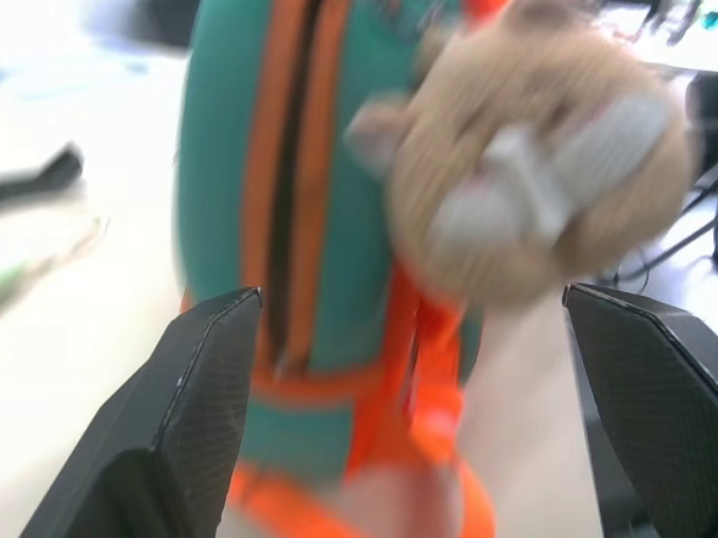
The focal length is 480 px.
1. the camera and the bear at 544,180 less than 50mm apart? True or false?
False
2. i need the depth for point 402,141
116mm
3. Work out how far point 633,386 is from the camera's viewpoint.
77mm
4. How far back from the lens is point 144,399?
61mm
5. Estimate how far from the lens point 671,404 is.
68mm
